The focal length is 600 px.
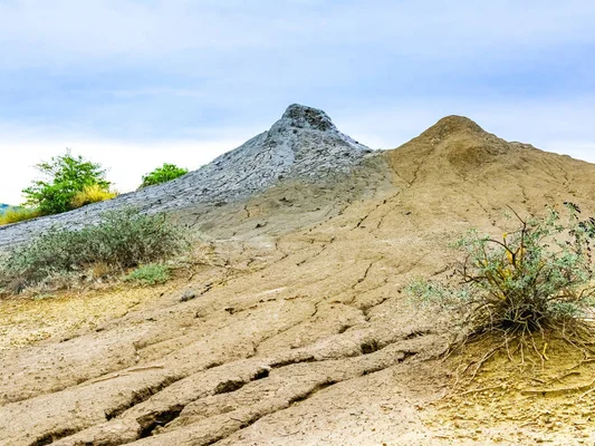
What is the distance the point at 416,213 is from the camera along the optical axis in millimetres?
9052

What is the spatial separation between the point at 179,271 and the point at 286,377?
4.32 m

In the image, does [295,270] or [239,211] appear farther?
[239,211]

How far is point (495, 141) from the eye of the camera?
12.4m

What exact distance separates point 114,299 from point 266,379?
367cm

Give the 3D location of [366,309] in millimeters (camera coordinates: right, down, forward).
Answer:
(582, 727, 5044)

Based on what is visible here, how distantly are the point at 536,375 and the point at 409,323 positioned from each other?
1384 millimetres

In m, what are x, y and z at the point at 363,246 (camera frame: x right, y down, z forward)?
(0.79, 0.29, 7.24)

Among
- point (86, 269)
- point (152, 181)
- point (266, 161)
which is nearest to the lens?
point (86, 269)

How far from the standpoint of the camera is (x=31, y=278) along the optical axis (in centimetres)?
818

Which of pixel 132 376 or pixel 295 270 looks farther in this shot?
pixel 295 270

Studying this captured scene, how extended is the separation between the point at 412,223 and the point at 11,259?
18.5 ft

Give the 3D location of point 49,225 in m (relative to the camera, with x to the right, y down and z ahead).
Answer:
(-5.17, 0.06, 12.67)

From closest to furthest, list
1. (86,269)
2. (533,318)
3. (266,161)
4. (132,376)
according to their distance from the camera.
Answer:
(533,318), (132,376), (86,269), (266,161)

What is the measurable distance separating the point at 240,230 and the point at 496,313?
6.58 m

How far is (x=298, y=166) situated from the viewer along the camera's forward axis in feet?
42.2

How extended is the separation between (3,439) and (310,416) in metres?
1.79

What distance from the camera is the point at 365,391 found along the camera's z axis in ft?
11.0

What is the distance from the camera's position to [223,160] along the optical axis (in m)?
15.1

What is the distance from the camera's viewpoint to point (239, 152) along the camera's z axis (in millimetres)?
15102

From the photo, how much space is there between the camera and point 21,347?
5.44 meters

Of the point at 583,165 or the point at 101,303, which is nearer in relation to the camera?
the point at 101,303

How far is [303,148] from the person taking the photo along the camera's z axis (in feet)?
46.1
